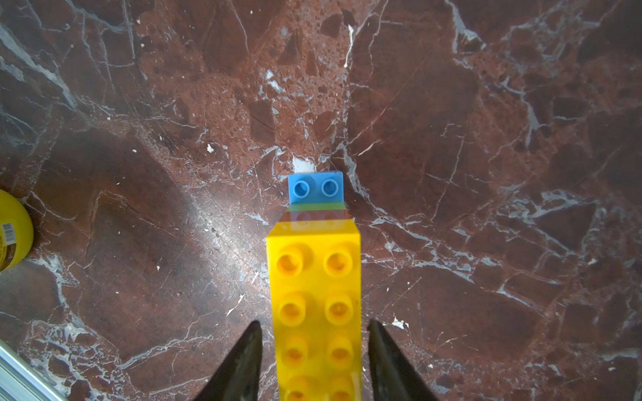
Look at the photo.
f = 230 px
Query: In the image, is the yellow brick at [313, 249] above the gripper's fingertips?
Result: Yes.
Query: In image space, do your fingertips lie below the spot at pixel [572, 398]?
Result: No.
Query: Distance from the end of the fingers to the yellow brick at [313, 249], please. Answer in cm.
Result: About 4.1 cm.
